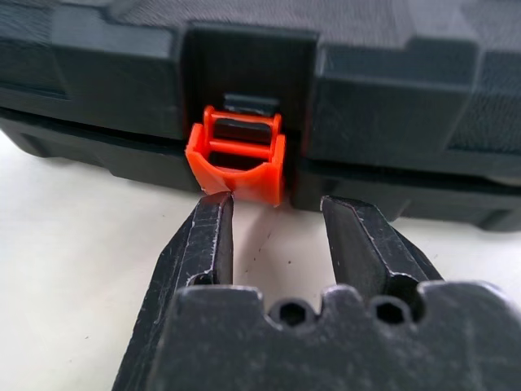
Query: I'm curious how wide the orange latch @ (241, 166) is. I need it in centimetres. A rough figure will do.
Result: Something like 3 centimetres.
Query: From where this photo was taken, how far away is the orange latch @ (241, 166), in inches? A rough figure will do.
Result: Maybe 4 inches.
